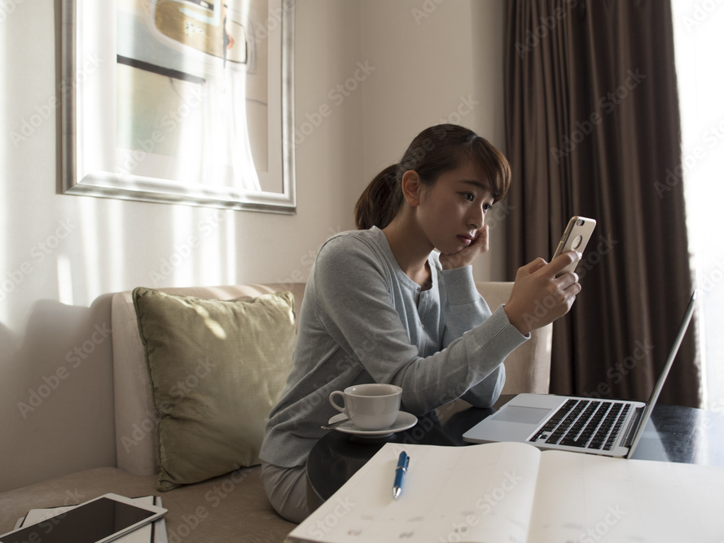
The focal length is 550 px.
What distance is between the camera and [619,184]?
2.02m

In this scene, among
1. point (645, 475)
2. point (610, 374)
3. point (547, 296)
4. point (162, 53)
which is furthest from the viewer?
point (610, 374)

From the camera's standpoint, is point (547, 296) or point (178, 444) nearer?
point (547, 296)

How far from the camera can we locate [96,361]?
149cm

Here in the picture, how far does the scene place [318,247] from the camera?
7.39ft

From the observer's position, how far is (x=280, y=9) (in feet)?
6.81

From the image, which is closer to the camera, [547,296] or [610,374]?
[547,296]

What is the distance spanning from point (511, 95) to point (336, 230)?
92cm

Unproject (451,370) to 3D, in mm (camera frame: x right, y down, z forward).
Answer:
(148, 164, 904)

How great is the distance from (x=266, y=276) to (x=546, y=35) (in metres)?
1.44

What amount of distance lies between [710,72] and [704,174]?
352mm

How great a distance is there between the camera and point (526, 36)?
221cm

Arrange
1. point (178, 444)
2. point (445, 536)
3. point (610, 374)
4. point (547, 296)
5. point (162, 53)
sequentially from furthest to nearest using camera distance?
1. point (610, 374)
2. point (162, 53)
3. point (178, 444)
4. point (547, 296)
5. point (445, 536)

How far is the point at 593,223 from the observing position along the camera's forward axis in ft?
3.31

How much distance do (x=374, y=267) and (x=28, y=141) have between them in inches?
37.7

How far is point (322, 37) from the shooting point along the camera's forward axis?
232cm

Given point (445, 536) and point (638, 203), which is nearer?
point (445, 536)

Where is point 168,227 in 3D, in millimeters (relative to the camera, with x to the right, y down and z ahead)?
(-585, -133, 1681)

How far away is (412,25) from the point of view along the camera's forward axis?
242cm

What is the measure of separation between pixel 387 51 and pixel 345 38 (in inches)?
7.8

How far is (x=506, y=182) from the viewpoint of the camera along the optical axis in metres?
1.22

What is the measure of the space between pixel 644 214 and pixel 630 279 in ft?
0.80

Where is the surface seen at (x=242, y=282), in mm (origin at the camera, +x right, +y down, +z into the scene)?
(-411, 36, 1900)
